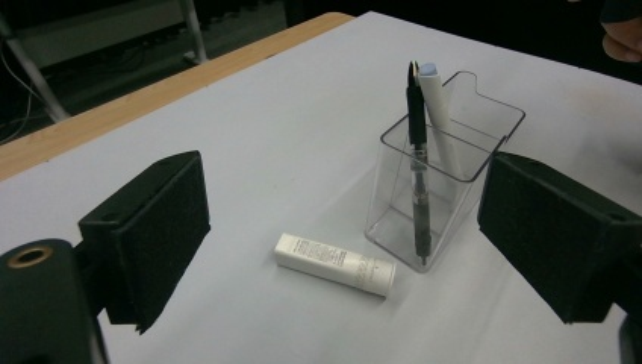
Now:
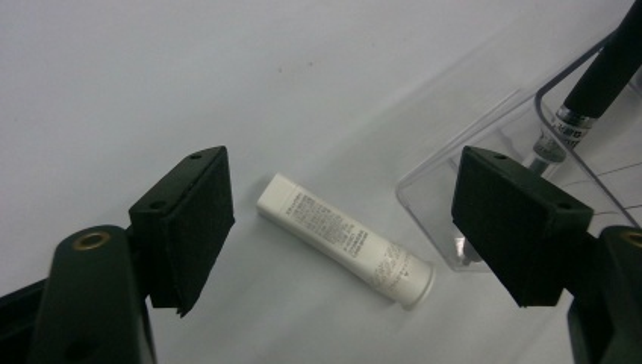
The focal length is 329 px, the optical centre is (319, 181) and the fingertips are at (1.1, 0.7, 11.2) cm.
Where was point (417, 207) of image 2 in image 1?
[382, 239]
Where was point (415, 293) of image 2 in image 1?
[386, 278]
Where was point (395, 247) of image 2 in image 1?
[367, 256]
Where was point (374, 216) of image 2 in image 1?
[353, 248]
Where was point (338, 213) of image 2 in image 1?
[325, 245]
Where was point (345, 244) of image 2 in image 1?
[333, 260]
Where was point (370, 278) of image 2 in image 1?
[356, 281]
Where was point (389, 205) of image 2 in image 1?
[362, 242]
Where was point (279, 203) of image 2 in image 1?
[287, 247]
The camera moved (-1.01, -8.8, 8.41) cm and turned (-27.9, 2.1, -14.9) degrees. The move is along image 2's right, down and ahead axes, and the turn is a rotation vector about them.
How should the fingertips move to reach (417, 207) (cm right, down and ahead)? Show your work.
Same point in image 1: (382, 239)
Lens distortion: small
With the camera's turn undone = (382, 239) rotated by (27.9, -2.1, 14.9) degrees = (375, 90)
Parallax in y = 90 - 207 = -117 px
Pixels from centre = 90 - 181 = -91 px
Depth = (focal length × move down - pixels from centre × move ahead) / parallax = (329 × (-8.8) - (-91) × 8.41) / (-117) = (-2895.2 - (-765.31)) / (-117) = -2129.89 / (-117) = 18.2 cm
Right of the camera = (x - centre x) × depth / focal length = (417 - 319) × 18.2 / 329 = 5.4 cm
Down from the camera = (y - centre y) × depth / focal length = (207 - 181) × 18.2 / 329 = 1.4 cm
From the fingertips = (right, down, depth) - fingertips = (5.4, 1.4, 18.2) - (1.1, 0.7, 11.2) = (4.3, 0.7, 7.0) cm
Between the fingers? no
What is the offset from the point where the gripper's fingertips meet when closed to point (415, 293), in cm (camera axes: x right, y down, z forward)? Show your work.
Same point in image 1: (386, 278)
Lens distortion: small
With the camera's turn undone = (386, 278) rotated by (27.9, -2.1, 14.9) degrees = (366, 128)
Parallax in y = 128 - 293 = -165 px
Pixels from centre = 128 - 181 = -53 px
Depth = (focal length × move down - pixels from centre × move ahead) / parallax = (329 × (-8.8) - (-53) × 8.41) / (-165) = (-2895.2 - (-445.73)) / (-165) = -2449.47 / (-165) = 14.8 cm
Right of the camera = (x - centre x) × depth / focal length = (415 - 319) × 14.8 / 329 = 4.3 cm
Down from the camera = (y - centre y) × depth / focal length = (293 - 181) × 14.8 / 329 = 5.0 cm
From the fingertips = (right, down, depth) - fingertips = (4.3, 5.0, 14.8) - (1.1, 0.7, 11.2) = (3.2, 4.3, 3.6) cm
Between the fingers? no
